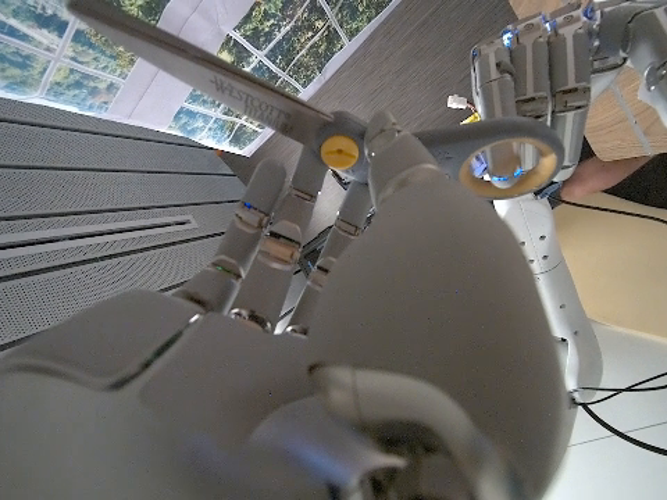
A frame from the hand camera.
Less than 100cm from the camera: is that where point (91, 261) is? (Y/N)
N
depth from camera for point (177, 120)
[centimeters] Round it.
82cm
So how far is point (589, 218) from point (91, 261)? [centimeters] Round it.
233cm
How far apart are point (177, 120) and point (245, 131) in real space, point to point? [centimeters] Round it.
27cm
